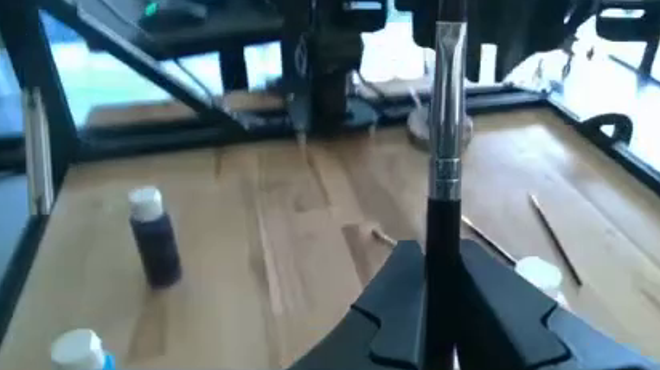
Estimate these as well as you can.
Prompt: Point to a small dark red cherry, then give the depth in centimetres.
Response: no small dark red cherry in view

Prompt: What's the distance from my viewpoint to pixel (342,252), in centimetres? Leave out the unit.
Response: 56.1

Prompt: Locate a paintbrush with one point.
Response: (444,122)

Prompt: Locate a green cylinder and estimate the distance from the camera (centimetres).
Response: no green cylinder in view

Prompt: What's the range from the camera to pixel (180,263), in centimetres? Leave out the unit.
Response: 54.6

